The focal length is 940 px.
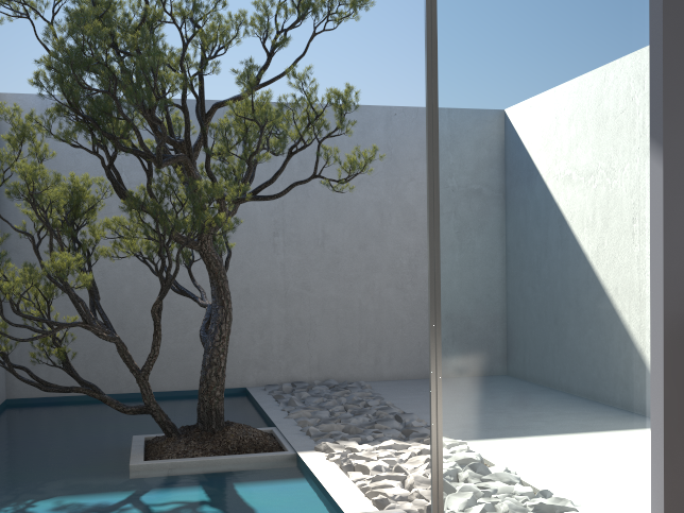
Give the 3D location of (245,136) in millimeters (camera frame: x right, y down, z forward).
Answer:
(-529, -665, 5335)

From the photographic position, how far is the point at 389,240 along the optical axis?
9448 mm

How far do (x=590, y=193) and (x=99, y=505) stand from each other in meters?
3.00

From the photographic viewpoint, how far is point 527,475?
3504 mm

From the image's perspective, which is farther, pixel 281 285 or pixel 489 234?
pixel 281 285

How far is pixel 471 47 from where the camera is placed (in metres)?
3.48

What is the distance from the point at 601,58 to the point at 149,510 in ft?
10.1

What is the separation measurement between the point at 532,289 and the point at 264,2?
121 inches

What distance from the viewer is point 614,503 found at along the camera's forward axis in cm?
357

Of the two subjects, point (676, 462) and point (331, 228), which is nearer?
point (676, 462)

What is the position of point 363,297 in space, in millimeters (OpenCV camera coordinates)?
(221, 415, 9394)

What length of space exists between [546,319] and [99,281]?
20.2 feet

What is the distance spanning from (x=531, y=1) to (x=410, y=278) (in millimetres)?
6076

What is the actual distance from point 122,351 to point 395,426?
1.96 metres

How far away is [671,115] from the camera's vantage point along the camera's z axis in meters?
3.51

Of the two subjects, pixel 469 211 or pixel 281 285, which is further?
pixel 281 285

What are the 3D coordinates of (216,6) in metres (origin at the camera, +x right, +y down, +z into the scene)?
(-0.71, -1.42, 5.51)

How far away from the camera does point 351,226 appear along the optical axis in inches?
369

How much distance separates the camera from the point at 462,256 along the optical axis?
11.4ft

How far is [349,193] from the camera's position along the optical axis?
9.38m

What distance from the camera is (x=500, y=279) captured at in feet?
11.5
